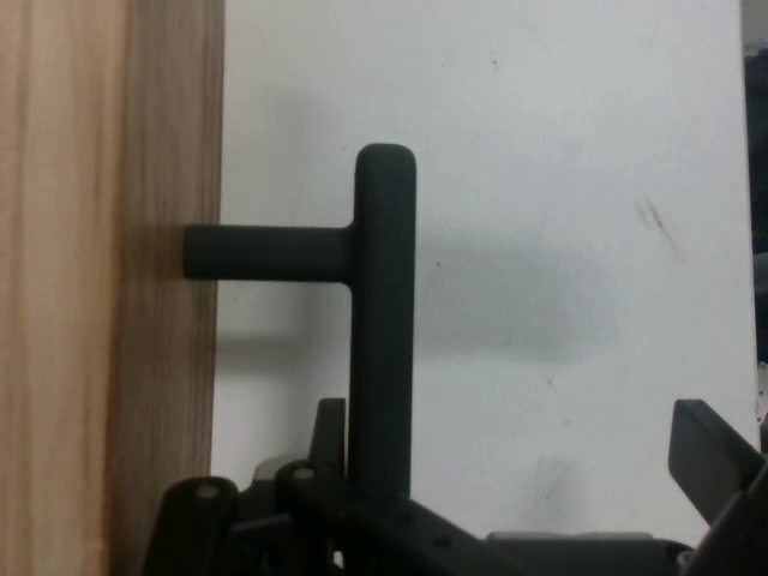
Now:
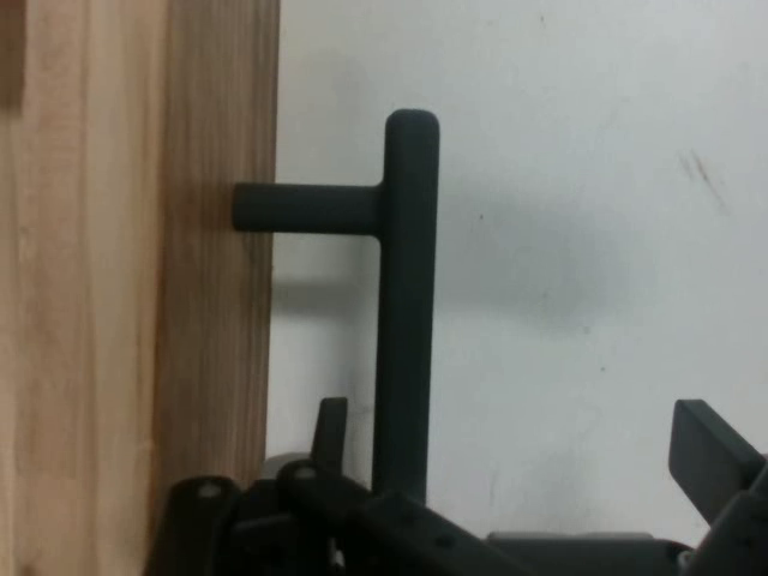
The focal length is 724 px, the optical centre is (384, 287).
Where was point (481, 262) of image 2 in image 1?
[442, 311]
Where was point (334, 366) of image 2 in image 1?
[285, 428]
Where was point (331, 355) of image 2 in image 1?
[282, 416]
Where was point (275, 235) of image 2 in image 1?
[219, 286]
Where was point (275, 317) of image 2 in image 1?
[219, 378]
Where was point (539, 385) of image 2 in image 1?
[506, 442]
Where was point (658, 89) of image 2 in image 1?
[611, 136]
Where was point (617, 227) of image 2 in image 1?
[578, 274]
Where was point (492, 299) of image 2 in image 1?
[454, 350]
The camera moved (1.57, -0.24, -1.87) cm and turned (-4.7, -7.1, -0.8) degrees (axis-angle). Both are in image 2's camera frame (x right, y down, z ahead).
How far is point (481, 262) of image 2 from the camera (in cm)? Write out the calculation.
Match in image 1: (442, 311)
Lens distortion: small
Without the rotation = (442, 311) rotated by (4.7, 7.1, 0.8) degrees = (534, 253)
Shift in x = 534 - 481 = 53 px
Pixels from centre = 534 - 384 = 150 px
Depth = (focal length × move right - pixels from centre × move ahead) / shift = (724 × 1.57 - 150 × (-1.87)) / 53 = (1136.68 - (-280.5)) / 53 = 1417.18 / 53 = 26.7 cm
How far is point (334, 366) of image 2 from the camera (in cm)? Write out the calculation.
Match in image 1: (285, 428)
Lens distortion: small
Without the rotation = (285, 428) rotated by (4.7, 7.1, 0.8) degrees = (375, 365)
Shift in x = 375 - 334 = 41 px
Pixels from centre = 375 - 384 = -9 px
Depth = (focal length × move right - pixels from centre × move ahead) / shift = (724 × 1.57 - (-9) × (-1.87)) / 41 = (1136.68 - 16.83) / 41 = 1119.85 / 41 = 27.3 cm
